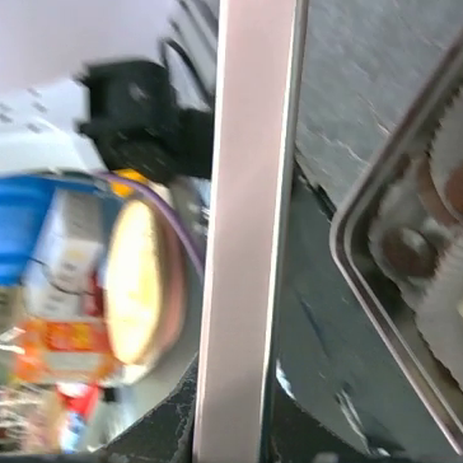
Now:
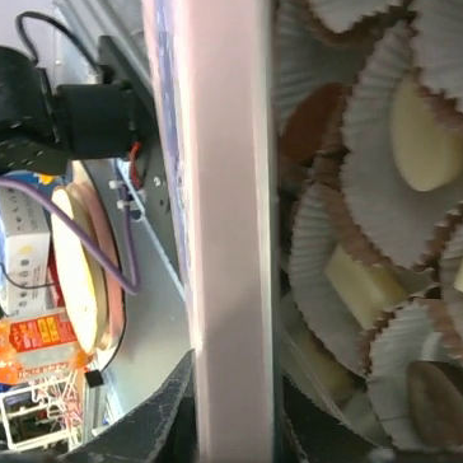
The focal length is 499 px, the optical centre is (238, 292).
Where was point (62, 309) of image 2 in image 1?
[97, 319]
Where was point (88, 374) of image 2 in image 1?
[104, 390]
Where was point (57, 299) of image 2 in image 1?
[92, 309]
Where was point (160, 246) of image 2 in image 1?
hidden
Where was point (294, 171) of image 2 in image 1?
[446, 215]
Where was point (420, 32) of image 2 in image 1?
out of view
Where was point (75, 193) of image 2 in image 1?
[153, 209]
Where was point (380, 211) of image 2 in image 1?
out of view
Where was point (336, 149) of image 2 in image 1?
out of view
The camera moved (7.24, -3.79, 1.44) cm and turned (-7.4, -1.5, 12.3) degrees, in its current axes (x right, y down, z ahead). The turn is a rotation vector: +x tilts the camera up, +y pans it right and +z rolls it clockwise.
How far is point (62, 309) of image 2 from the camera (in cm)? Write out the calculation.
Match in image 1: (97, 319)
Lens distortion: small
With the camera's turn undone = (97, 319) rotated by (7.4, 1.5, -12.3) degrees = (113, 283)
Shift in x = 113 - 62 = 51 px
Pixels from centre = 113 - 238 = -125 px
Depth = (focal length * move right - pixels from centre * move ahead) / shift = (499 * 7.24 - (-125) * 1.44) / 51 = (3612.76 - (-180)) / 51 = 3792.76 / 51 = 74.4 cm
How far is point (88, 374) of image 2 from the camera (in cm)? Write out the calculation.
Match in image 1: (104, 390)
Lens distortion: small
With the camera's turn undone = (104, 390) rotated by (7.4, 1.5, -12.3) degrees = (137, 349)
Shift in x = 137 - 88 = 49 px
Pixels from centre = 137 - 238 = -101 px
Depth = (focal length * move right - pixels from centre * move ahead) / shift = (499 * 7.24 - (-101) * 1.44) / 49 = (3612.76 - (-145.44)) / 49 = 3758.2 / 49 = 76.7 cm
